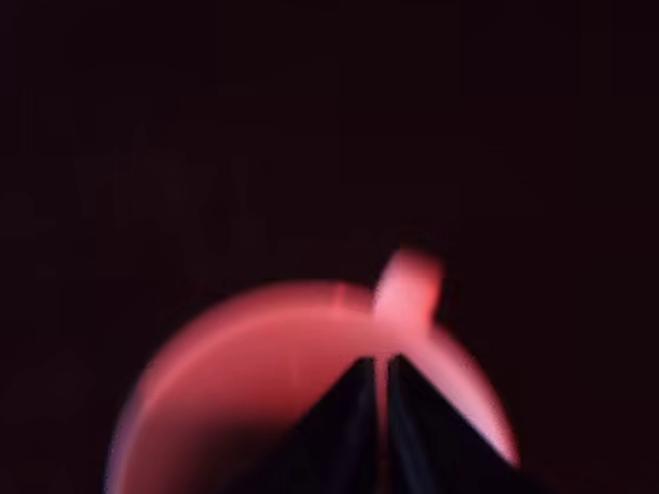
Is the spot at 152,472 more distant from the camera than 10cm? Reply YES or NO.
Answer:
YES.
Estimate depth: the spot at 228,144. [centimeters]
Answer:
~30.6cm.
Are the camera and the spot at 267,171 separated by more than 60cm? Reply YES or NO.
Answer:
NO.
